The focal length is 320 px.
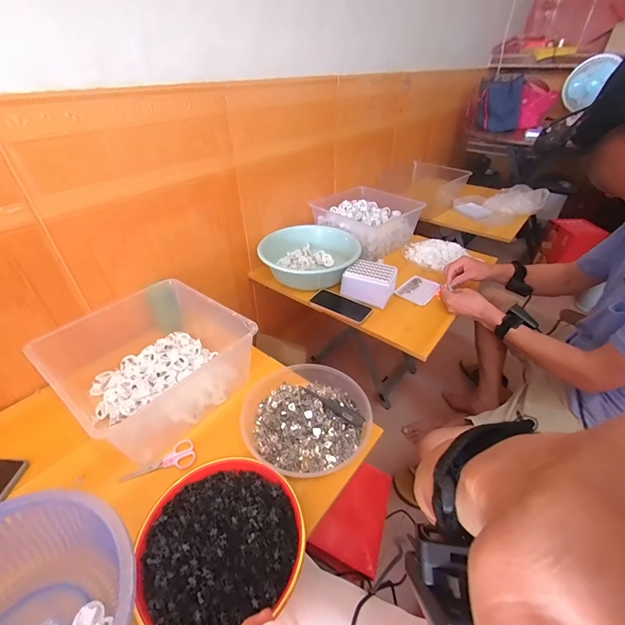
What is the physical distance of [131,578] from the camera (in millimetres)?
338

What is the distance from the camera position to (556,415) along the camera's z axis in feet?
2.445

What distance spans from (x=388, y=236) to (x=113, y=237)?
0.766 meters

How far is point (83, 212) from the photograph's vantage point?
0.621m

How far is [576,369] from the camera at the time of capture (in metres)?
0.645

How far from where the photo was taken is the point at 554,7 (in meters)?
1.720

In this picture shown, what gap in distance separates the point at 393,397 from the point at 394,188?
3.007ft

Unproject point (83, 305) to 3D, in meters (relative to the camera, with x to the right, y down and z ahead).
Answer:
(-0.484, -0.014, 0.682)

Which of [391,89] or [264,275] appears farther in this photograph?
[391,89]

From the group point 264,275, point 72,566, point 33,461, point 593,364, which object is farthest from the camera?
point 264,275

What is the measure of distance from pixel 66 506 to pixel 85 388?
34.6 cm

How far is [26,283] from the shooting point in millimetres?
593

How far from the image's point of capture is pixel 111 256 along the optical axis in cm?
69.2

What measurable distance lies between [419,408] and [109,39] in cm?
121.5

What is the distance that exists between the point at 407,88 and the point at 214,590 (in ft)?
5.254

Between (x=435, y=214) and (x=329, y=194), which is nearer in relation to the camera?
(x=329, y=194)

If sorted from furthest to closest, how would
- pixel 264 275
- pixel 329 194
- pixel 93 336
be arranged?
pixel 329 194, pixel 264 275, pixel 93 336

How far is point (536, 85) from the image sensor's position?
1.500 metres

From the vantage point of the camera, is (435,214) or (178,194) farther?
(435,214)

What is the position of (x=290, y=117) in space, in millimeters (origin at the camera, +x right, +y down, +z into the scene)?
(-63, -565, 937)

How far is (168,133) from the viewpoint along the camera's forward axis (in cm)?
68.0

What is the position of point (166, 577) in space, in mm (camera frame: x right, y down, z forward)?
(-182, 329, 400)

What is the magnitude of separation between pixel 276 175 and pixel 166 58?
0.386 meters
